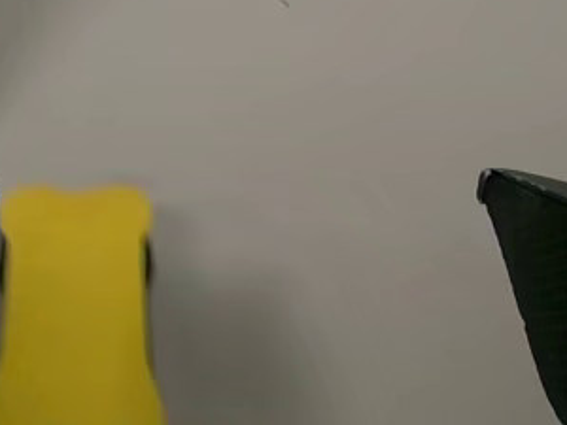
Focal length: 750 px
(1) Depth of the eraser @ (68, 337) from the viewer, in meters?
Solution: Approximately 0.161 m.
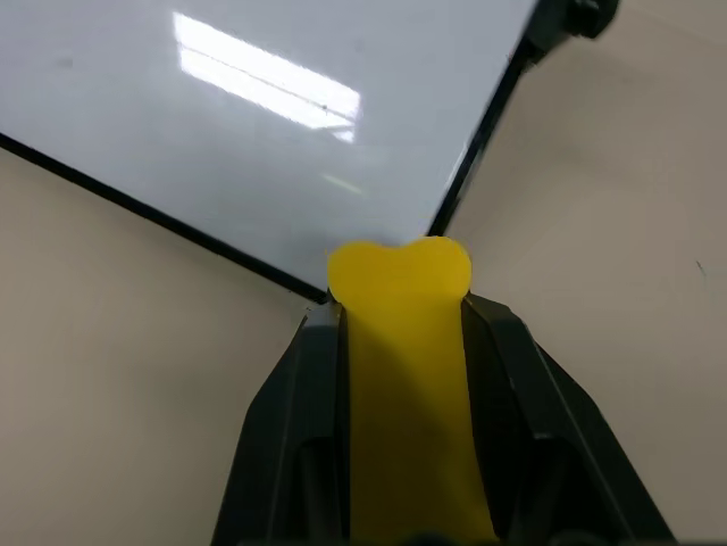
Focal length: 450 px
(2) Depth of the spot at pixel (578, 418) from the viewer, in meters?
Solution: Approximately 0.064 m.
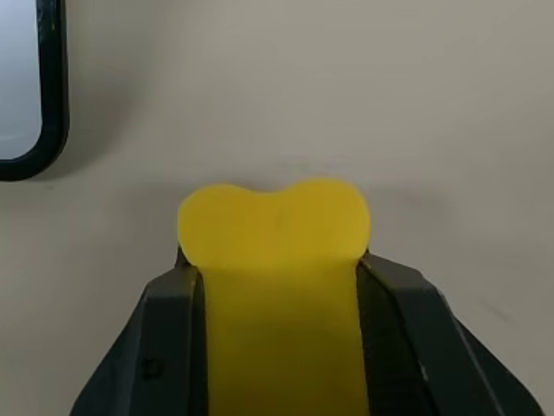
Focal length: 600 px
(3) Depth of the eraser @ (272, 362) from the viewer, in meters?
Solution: Approximately 0.089 m.
